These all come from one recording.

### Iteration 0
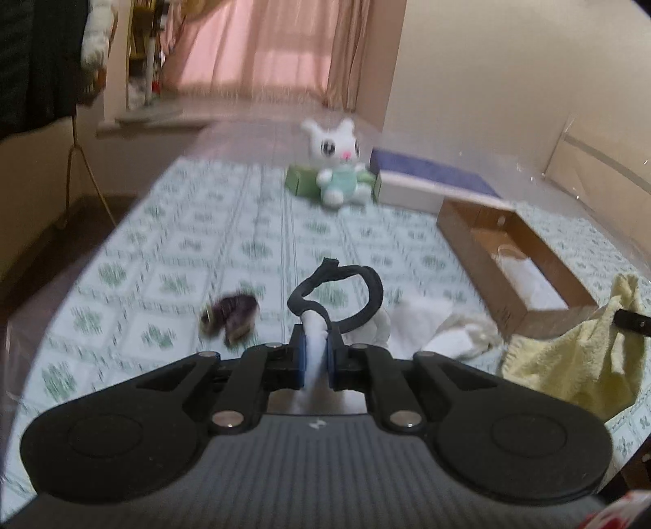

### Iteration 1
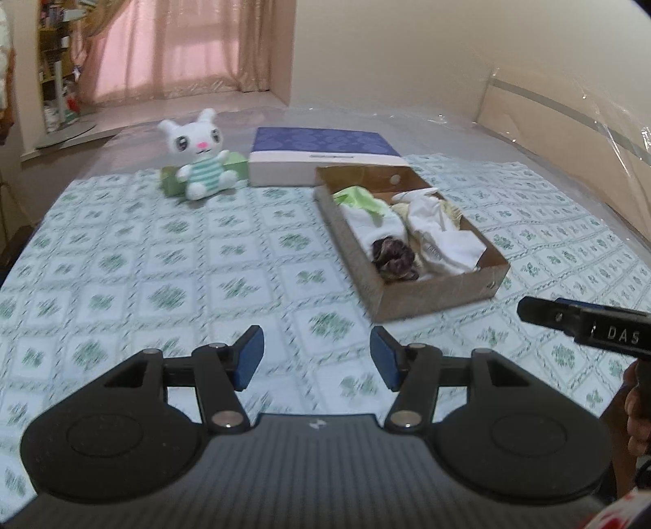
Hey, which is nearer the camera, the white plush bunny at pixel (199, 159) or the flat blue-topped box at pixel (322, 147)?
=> the white plush bunny
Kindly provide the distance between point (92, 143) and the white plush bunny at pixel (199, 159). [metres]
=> 1.085m
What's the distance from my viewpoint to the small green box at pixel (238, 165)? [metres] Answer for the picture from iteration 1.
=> 0.627m
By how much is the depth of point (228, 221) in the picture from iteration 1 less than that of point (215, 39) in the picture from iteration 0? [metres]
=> 1.073m
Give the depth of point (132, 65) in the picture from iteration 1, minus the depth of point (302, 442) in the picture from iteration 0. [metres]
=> 1.399m
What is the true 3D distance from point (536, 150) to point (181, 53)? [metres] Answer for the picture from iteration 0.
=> 2.438m
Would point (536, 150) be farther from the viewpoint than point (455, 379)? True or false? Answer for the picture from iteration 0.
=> true
